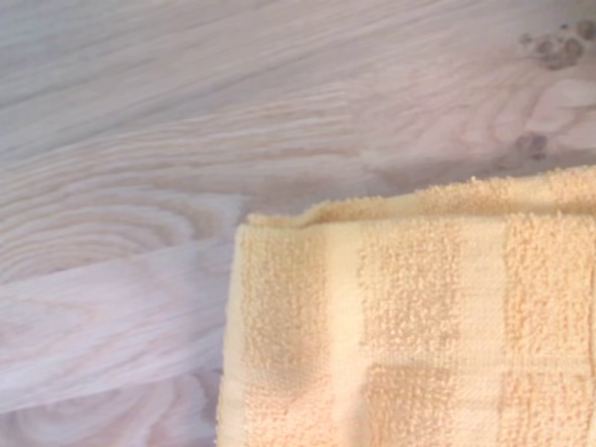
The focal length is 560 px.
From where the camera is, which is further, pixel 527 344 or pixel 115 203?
pixel 115 203

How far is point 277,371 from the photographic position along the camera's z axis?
0.186 metres

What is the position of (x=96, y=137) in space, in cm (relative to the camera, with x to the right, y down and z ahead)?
(-8.9, -3.8, 23.9)

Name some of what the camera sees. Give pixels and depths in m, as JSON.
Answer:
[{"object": "cloth", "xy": [411, 325], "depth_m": 0.187}]

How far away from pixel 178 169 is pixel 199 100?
0.031 metres

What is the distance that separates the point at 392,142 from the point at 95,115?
4.98 inches

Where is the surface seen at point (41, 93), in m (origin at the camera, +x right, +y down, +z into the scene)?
(-0.115, -0.058, 0.244)

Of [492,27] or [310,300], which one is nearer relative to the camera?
[310,300]

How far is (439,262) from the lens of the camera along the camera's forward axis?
0.619 ft

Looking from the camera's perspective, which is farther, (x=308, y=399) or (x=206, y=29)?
(x=206, y=29)

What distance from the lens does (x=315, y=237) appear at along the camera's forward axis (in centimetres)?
19.1

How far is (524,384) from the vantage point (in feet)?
0.594

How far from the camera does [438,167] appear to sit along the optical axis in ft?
0.731

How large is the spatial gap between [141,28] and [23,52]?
5.4 cm

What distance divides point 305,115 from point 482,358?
0.380 feet

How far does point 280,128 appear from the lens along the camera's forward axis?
23.0 centimetres

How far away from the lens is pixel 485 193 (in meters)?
0.199

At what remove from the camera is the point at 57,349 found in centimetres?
23.0
